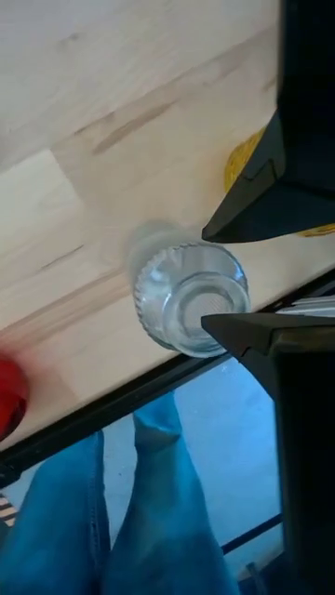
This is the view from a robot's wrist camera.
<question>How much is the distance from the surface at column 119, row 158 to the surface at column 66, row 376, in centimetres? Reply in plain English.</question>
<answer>I'd say 18.6 centimetres.</answer>
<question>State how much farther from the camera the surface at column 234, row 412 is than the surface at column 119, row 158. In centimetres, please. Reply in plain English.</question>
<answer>Close to 117.7 centimetres.</answer>
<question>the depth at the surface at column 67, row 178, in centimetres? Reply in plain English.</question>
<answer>Depth: 21.6 centimetres.</answer>
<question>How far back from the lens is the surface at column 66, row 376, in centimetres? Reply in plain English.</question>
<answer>It's about 26.6 centimetres away.</answer>
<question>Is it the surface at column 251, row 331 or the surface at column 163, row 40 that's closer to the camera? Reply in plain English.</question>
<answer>The closer one is the surface at column 251, row 331.</answer>
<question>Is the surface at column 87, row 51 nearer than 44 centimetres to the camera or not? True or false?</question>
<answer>True.</answer>
